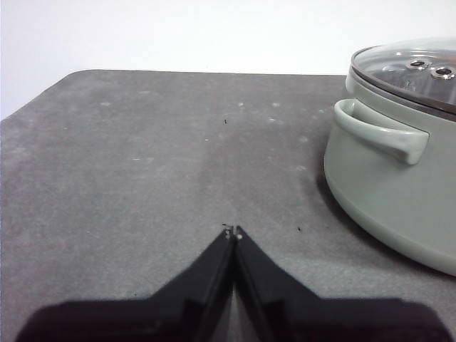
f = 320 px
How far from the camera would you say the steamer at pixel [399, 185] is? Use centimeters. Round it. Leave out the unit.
24
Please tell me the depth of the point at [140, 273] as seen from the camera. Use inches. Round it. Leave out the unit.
10
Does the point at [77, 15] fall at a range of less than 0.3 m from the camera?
no
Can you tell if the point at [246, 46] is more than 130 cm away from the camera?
no
